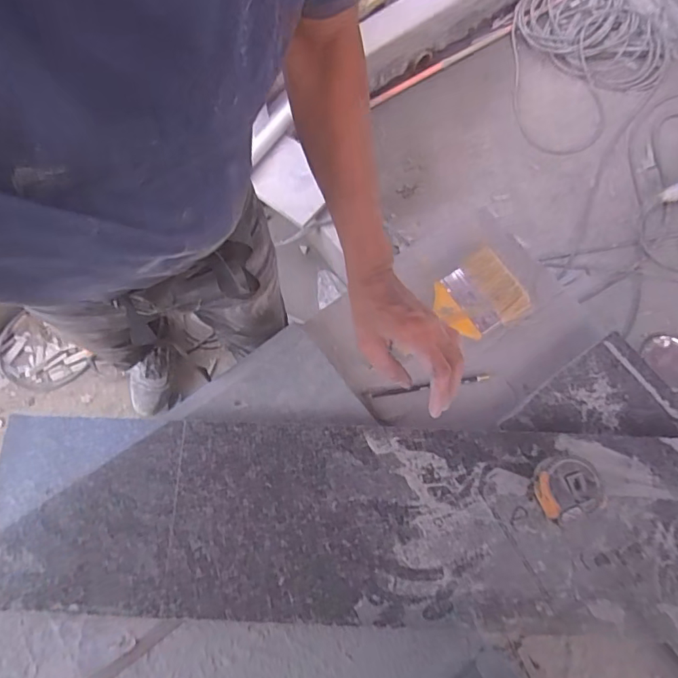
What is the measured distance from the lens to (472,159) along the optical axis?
172.4 cm

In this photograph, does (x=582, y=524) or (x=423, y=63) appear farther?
(x=423, y=63)

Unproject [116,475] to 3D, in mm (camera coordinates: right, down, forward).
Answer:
(-269, 164, 587)

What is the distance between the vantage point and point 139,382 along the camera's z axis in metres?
1.354

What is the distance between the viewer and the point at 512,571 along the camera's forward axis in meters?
0.562

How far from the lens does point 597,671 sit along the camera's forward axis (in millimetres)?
568

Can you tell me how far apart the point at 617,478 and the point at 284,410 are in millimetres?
413

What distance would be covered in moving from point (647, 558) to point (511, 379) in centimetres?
25.2

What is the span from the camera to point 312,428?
0.604 metres

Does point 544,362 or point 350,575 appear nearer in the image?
point 350,575

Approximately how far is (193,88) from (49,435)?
528 mm

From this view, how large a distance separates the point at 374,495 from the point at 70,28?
20.73 inches

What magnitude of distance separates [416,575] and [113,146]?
1.725 ft

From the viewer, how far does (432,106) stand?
1.838m

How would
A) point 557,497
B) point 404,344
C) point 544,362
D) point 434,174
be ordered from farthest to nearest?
point 434,174
point 544,362
point 557,497
point 404,344

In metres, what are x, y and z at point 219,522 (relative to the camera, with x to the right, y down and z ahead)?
(-0.140, 0.214, 0.572)

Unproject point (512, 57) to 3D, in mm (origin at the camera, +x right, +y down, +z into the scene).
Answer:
(674, -1098, 1894)

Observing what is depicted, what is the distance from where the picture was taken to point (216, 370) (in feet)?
4.771

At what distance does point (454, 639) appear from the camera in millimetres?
575

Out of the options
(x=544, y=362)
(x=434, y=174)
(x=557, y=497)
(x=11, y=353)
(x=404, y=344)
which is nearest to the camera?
(x=404, y=344)

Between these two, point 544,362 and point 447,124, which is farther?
point 447,124

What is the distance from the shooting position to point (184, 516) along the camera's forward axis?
57.3 centimetres

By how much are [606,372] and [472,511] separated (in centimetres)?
26.3
